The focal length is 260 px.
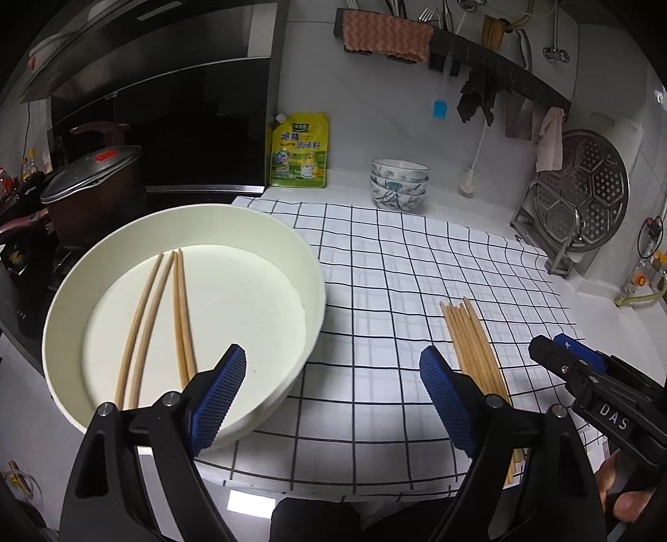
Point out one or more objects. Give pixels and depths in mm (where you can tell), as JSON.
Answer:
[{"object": "pot", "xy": [92, 184]}, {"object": "cream round basin", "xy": [288, 250], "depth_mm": 269}]

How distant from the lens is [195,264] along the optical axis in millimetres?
281

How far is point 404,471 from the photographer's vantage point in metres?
0.159

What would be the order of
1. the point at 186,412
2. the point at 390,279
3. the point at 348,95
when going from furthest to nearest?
the point at 348,95 → the point at 390,279 → the point at 186,412

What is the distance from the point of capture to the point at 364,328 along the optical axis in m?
0.276

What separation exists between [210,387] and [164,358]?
15.6cm

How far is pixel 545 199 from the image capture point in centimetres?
45.0

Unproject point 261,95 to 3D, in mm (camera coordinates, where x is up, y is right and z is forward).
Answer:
(350, -138, 379)

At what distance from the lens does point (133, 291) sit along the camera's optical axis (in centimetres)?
23.3

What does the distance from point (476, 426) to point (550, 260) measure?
23.51 inches

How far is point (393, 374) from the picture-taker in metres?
0.235

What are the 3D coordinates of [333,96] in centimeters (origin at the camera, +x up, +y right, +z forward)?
(39.2, 0.0, 44.4)

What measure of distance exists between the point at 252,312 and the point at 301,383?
8.4 centimetres

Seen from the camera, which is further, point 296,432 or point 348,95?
point 348,95

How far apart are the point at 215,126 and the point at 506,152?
2.229ft

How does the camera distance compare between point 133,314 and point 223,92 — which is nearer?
point 133,314

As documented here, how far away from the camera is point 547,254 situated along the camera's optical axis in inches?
17.82

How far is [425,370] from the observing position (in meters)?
0.107
